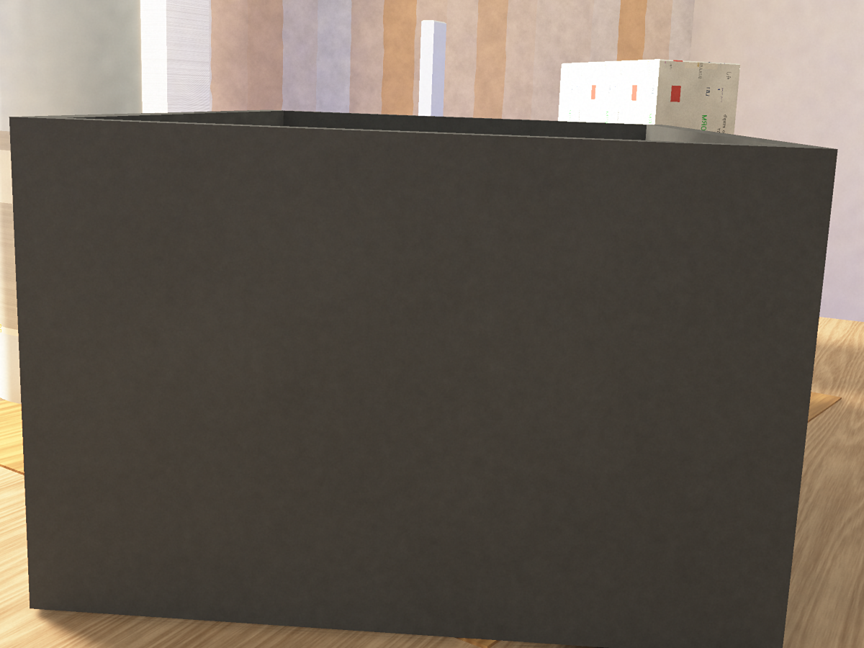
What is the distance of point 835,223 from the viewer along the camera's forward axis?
4.021 m

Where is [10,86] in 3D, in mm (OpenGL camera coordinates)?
(-229, 129, -589)

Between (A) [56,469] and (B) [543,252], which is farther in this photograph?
(A) [56,469]

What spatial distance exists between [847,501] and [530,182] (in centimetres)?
28.0

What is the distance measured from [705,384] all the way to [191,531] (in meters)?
0.179

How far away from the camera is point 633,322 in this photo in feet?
1.135

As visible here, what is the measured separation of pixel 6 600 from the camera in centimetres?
38.9

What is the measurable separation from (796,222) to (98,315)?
226mm

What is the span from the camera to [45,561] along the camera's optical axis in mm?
377

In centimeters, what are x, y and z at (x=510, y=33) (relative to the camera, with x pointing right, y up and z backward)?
(31.5, 117.0, -436.6)

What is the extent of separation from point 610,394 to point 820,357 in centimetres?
53.3

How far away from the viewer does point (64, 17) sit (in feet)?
1.907

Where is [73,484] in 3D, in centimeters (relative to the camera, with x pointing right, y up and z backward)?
(-12.2, -5.5, -37.1)

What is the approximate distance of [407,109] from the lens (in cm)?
425.0

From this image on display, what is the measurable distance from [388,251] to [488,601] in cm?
12.4

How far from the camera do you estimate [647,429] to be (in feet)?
1.157

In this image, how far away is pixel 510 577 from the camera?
366 mm

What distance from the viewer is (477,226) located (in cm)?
34.3

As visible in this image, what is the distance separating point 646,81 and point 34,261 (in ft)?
1.587

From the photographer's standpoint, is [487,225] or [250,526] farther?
[250,526]
